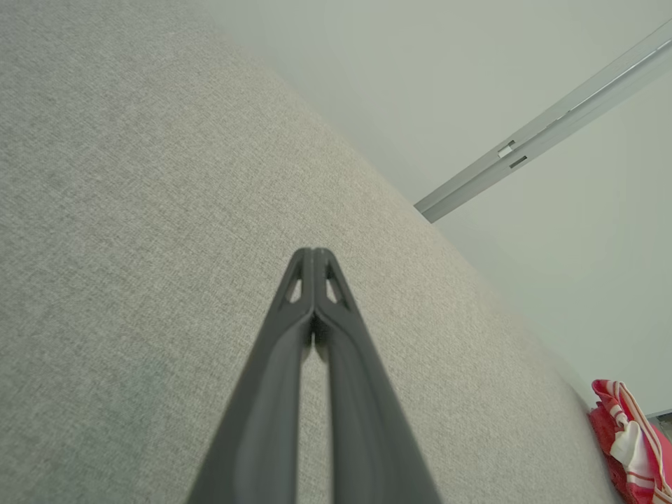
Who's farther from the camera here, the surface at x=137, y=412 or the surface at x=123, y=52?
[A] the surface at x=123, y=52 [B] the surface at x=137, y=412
[A] the surface at x=123, y=52
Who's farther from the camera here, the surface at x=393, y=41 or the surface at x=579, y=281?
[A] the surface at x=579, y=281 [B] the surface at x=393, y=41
[A] the surface at x=579, y=281
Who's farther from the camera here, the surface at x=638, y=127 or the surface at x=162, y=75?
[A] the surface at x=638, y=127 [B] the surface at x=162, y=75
[A] the surface at x=638, y=127
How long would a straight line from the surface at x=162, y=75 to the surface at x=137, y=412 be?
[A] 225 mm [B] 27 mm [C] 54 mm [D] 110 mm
[A] 225 mm
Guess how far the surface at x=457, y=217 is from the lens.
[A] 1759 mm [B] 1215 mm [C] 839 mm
[C] 839 mm
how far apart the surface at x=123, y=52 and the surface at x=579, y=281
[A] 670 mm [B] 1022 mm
[B] 1022 mm
